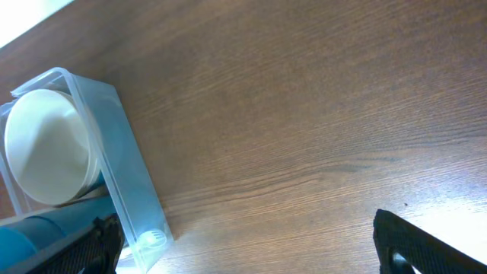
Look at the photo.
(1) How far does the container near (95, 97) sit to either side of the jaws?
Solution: 0.216 metres left
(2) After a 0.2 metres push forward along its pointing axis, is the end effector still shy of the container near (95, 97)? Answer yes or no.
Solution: yes
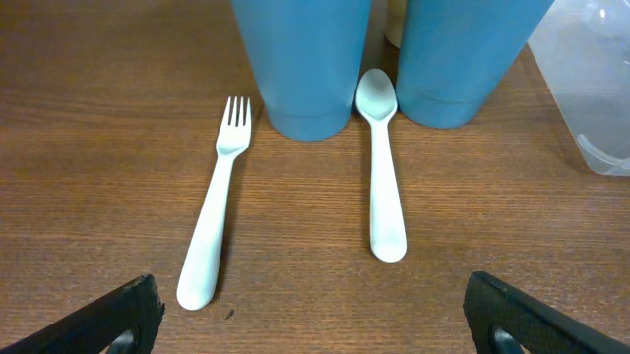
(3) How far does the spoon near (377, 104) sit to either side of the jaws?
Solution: 0.050 metres right
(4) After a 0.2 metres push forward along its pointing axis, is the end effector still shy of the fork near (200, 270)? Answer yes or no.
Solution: no
